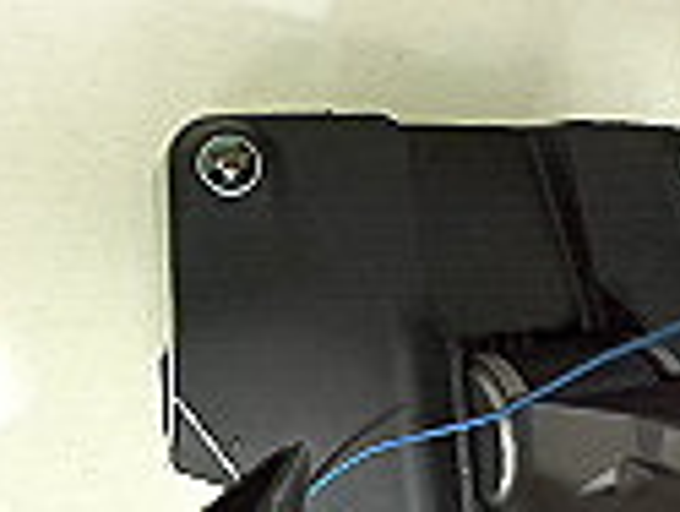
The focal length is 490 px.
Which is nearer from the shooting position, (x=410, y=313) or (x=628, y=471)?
(x=628, y=471)

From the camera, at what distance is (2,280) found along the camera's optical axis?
0.66 meters

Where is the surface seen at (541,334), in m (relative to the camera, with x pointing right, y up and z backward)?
(0.207, -0.081, -0.493)

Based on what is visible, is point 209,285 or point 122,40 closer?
point 209,285

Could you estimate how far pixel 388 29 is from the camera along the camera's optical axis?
816mm

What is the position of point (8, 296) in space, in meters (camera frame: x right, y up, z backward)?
(-0.416, -0.052, -0.660)

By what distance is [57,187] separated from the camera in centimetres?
68.4

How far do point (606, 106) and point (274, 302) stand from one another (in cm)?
79.5

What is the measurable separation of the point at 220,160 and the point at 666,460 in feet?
1.25

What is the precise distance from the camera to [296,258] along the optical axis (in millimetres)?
441

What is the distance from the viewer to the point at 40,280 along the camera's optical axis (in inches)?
26.33

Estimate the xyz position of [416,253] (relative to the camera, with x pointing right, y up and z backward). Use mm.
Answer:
(71, 2, -455)

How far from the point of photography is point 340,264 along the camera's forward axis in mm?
445

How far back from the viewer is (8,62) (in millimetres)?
690

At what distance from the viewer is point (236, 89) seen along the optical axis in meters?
0.74

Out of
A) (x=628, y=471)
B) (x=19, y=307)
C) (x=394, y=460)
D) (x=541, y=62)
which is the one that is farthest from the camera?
(x=541, y=62)

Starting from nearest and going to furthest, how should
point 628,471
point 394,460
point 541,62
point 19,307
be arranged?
point 628,471 → point 394,460 → point 19,307 → point 541,62

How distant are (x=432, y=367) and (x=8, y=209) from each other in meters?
0.58

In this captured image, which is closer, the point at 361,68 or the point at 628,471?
the point at 628,471

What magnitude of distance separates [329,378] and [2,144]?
0.56 m

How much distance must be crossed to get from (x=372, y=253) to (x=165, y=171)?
192 millimetres

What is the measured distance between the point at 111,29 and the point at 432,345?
2.063ft

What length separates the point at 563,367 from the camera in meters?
0.37
